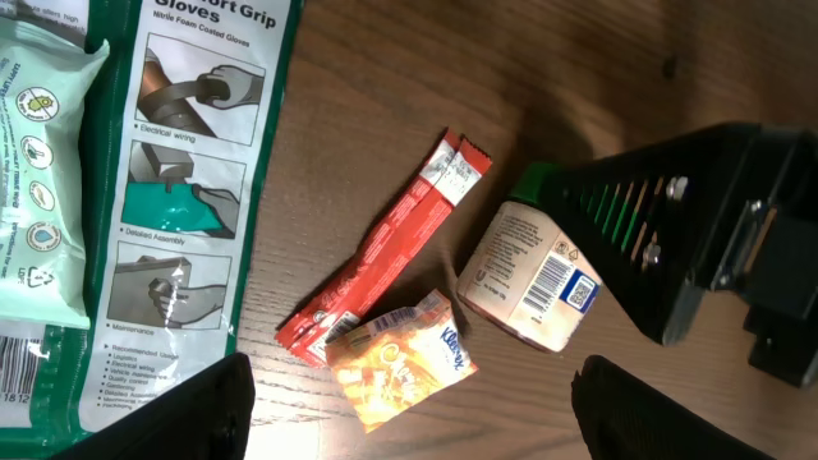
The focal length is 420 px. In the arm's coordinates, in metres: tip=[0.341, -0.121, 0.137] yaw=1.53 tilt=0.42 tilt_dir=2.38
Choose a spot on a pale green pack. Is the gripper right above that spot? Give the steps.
Pale green pack: at (49, 70)
Going straight down, the gripper lands at: (337, 253)
Offset right in the image ~ -0.112 m
Offset up in the image ~ 0.083 m
Image right, in the arm's axes = (cos(yaw), sin(yaw)) = (cos(1.53), sin(1.53)) = (0.041, 0.999)
Image up, in the arm's axes = (-sin(yaw), cos(yaw)) = (-0.999, 0.041)
Move = offset right * image right + offset up * image up = -0.112 * (0.041, 0.999) + 0.083 * (-0.999, 0.041) = (-0.088, -0.108) m
New position = tip + move = (0.341, -0.121) + (-0.088, -0.108) = (0.253, -0.229) m
Distance to move = sqrt((-0.088)**2 + (-0.108)**2) = 0.139 m
Lined up (within 0.02 m)? 0.139 >= 0.02, so no
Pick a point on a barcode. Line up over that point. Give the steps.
Barcode: at (541, 295)
Going straight down, the gripper lands at: (337, 253)
Offset right in the image ~ 0.090 m
Offset up in the image ~ -0.011 m
Image right, in the arm's axes = (cos(yaw), sin(yaw)) = (cos(1.53), sin(1.53)) = (0.041, 0.999)
Image up, in the arm's axes = (-sin(yaw), cos(yaw)) = (-0.999, 0.041)
Move = offset right * image right + offset up * image up = 0.090 * (0.041, 0.999) + (-0.011) * (-0.999, 0.041) = (0.015, 0.089) m
New position = tip + move = (0.341, -0.121) + (0.015, 0.089) = (0.356, -0.032) m
Distance to move = sqrt(0.015**2 + 0.089**2) = 0.090 m
Lined up already (within 0.02 m)? 0.090 >= 0.02, so no
